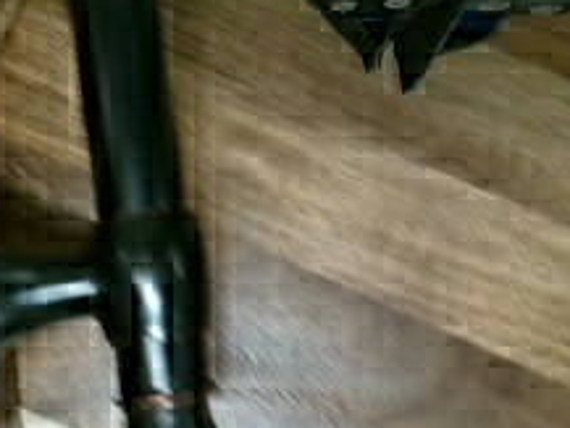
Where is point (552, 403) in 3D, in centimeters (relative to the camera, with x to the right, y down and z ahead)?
(8.1, 5.8, 25.3)

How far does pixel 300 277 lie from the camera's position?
252 millimetres

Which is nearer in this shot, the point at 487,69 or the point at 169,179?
the point at 169,179

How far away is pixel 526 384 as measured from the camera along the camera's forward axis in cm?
25.3

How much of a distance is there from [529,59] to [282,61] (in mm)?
78

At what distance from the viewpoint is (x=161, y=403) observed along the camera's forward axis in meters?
0.177

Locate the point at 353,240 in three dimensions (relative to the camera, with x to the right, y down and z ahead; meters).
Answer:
(0.021, 0.008, 0.254)

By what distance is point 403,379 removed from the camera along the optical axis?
0.823 feet

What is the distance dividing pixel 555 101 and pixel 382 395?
107mm

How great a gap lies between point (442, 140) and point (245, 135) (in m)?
0.062

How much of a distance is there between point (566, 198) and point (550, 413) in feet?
0.218

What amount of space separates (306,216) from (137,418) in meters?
0.096

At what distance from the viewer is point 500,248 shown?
25.6cm

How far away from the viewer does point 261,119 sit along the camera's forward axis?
0.837 feet

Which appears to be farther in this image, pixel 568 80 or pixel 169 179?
pixel 568 80

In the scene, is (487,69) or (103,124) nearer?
(103,124)

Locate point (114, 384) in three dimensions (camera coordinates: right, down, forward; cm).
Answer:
(-5.2, 5.2, 24.5)

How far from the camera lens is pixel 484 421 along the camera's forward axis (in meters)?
0.251

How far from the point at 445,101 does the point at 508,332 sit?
2.93 inches

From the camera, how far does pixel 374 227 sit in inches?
10.02

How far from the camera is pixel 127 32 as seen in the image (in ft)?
0.611
